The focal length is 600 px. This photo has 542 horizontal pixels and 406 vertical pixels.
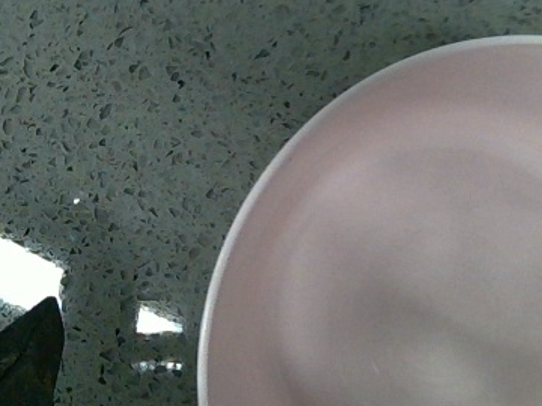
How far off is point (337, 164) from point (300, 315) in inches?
1.47

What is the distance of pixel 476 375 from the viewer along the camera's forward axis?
14.9cm

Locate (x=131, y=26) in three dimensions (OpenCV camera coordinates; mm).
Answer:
(-35, -44, 146)

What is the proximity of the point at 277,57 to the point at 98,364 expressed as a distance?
86 mm

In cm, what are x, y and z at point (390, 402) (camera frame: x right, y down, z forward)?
(2.9, 4.8, 14.7)

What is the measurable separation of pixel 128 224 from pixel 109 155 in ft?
0.058

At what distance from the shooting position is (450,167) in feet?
0.492

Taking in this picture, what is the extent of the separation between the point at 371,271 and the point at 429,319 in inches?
0.73

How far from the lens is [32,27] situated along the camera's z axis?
0.471 feet

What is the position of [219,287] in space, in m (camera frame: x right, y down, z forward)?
(-0.009, 0.015, 0.107)

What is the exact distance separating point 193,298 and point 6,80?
0.070 metres

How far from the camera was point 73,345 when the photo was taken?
14.2 cm

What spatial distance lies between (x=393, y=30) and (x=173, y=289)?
0.277 ft

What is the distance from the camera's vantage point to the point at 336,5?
15.0cm

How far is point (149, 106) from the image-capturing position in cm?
14.5

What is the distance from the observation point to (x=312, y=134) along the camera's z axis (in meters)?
0.116

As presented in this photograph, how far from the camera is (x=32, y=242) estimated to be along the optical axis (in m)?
0.142

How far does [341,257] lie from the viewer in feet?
0.483
